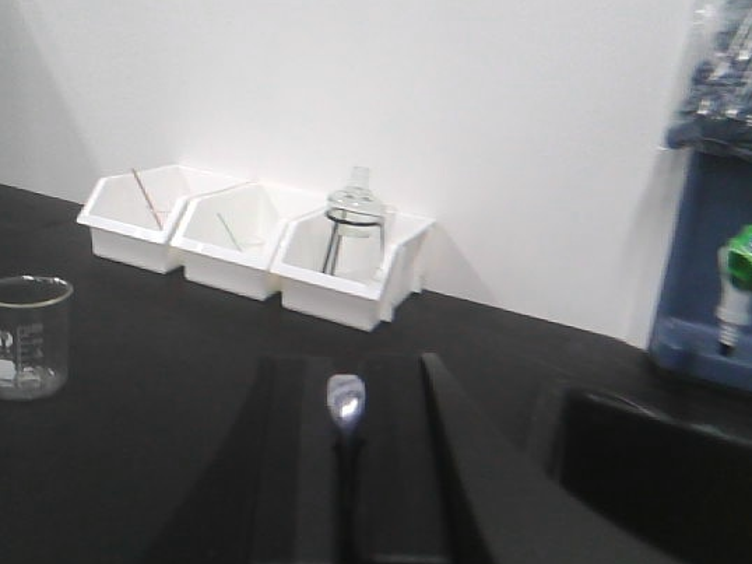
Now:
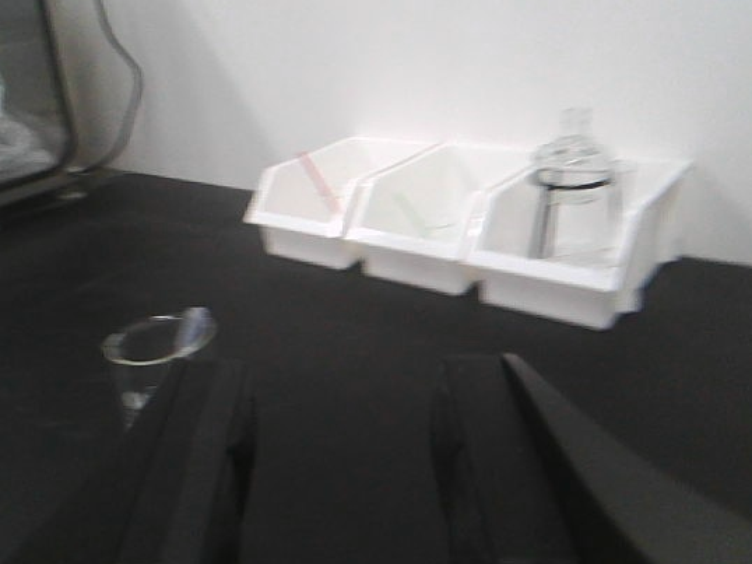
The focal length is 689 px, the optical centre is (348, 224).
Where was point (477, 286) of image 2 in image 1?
[278, 293]
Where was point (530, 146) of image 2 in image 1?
[324, 191]
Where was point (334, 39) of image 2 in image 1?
[174, 79]
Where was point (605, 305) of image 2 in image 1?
[371, 313]
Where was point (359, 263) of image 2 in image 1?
[179, 269]
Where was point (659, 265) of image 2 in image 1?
[407, 292]
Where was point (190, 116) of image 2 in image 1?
[13, 122]
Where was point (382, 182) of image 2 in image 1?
[206, 203]
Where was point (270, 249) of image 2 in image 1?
[93, 250]
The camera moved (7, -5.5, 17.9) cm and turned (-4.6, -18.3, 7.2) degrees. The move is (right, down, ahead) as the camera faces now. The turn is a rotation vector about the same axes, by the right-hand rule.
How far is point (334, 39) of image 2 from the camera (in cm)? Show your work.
Same point in image 1: (174, 79)
Lens distortion: small
With the camera's turn undone = (174, 79) rotated by (4.6, 18.3, -7.2) degrees = (376, 35)
Parallax in x = 376 - 334 = 42 px
Pixels from centre = 376 - 348 = 28 px
Depth = (focal length * move right - pixels from centre * move ahead) / parallax = (689 * 7 - 28 * 17.9) / 42 = (4823 - 501.2) / 42 = 4321.8 / 42 = 102.9 cm
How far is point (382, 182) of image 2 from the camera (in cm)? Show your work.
Same point in image 1: (206, 203)
Lens distortion: small
With the camera's turn undone = (206, 203) rotated by (4.6, 18.3, -7.2) degrees = (423, 152)
Parallax in x = 423 - 382 = 41 px
Pixels from centre = 423 - 348 = 75 px
Depth = (focal length * move right - pixels from centre * move ahead) / parallax = (689 * 7 - 75 * 17.9) / 41 = (4823 - 1342.5) / 41 = 3480.5 / 41 = 84.9 cm
